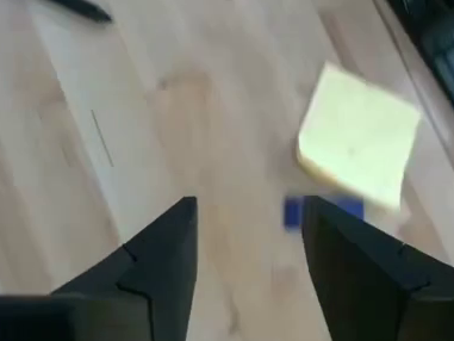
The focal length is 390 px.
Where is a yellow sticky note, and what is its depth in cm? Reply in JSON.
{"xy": [361, 122], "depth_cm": 25.9}
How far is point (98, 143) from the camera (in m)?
0.236
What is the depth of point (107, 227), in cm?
23.0
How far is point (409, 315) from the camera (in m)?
0.058
